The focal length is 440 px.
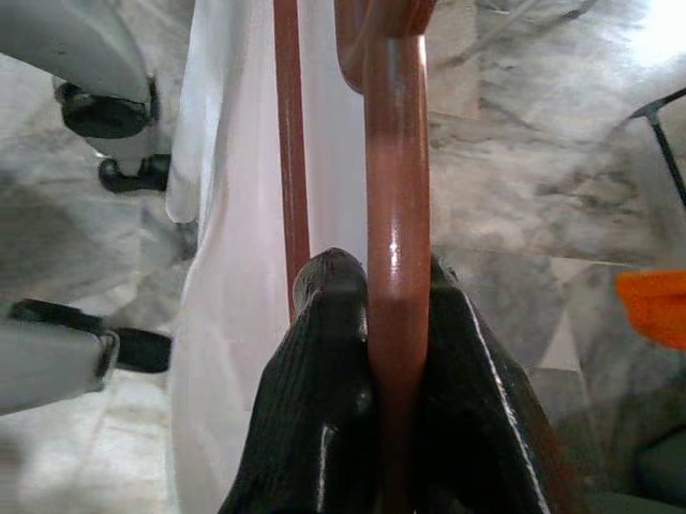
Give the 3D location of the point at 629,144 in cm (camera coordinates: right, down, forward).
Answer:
(68.5, -25.9, 103.4)

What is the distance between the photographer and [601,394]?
89.3 cm

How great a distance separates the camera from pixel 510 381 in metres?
0.055

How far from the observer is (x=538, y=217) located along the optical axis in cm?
93.2

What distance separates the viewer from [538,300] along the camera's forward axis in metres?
0.896

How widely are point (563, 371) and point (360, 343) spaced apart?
0.962 metres

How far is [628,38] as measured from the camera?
1.104 m

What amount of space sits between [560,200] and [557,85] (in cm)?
28.7

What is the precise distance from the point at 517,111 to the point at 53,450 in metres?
1.072

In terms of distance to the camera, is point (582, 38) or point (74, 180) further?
point (582, 38)

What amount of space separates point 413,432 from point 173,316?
2.364 ft

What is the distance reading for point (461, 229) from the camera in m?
0.884

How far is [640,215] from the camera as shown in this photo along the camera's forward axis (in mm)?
1001

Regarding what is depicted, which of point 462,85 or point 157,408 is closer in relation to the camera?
point 157,408

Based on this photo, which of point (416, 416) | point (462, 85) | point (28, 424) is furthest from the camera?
point (462, 85)

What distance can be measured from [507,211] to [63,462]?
2.959 feet

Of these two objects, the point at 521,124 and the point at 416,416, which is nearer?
the point at 416,416

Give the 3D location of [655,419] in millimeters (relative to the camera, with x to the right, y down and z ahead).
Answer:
(655, 352, 909)

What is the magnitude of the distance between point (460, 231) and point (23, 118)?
812 millimetres

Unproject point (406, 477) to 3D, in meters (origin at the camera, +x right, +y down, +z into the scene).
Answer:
(0.009, 0.032, 0.061)

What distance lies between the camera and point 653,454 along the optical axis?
0.834m

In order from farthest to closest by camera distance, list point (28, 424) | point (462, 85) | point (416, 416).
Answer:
point (462, 85)
point (28, 424)
point (416, 416)

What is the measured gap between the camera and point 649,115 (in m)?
1.024
